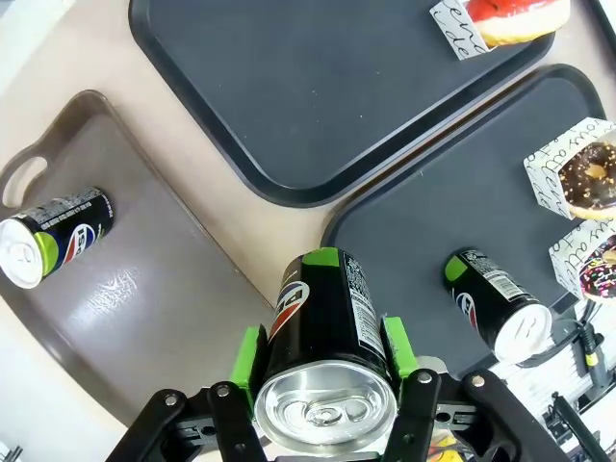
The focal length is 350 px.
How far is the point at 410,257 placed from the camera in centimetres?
31.4

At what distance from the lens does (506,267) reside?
320 mm

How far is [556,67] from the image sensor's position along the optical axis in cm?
24.7

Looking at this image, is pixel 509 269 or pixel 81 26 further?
pixel 509 269

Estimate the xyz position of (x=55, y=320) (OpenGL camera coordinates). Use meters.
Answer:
(-0.307, -0.104, -0.337)

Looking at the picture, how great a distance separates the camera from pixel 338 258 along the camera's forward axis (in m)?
0.17

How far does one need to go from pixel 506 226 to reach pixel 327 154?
0.621ft

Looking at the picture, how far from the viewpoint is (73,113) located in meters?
0.25

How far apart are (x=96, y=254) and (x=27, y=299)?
0.15 m

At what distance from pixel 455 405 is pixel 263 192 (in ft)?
0.74

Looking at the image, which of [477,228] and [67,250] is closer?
[67,250]

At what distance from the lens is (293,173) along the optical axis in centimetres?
28.5

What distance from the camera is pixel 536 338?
214 millimetres

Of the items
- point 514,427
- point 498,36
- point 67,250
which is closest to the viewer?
point 514,427

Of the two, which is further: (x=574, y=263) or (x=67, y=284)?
(x=67, y=284)

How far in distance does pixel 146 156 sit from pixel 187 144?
3.9cm

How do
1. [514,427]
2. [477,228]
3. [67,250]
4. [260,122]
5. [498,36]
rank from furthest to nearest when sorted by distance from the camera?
[477,228]
[260,122]
[67,250]
[498,36]
[514,427]

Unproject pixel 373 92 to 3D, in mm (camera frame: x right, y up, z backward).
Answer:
(53, 115, -263)

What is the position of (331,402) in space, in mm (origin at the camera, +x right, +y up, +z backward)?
(8, -54, -104)

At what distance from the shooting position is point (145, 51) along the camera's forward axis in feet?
0.79

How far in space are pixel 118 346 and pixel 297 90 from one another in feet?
1.09

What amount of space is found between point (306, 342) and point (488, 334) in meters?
0.18

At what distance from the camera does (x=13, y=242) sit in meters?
0.18
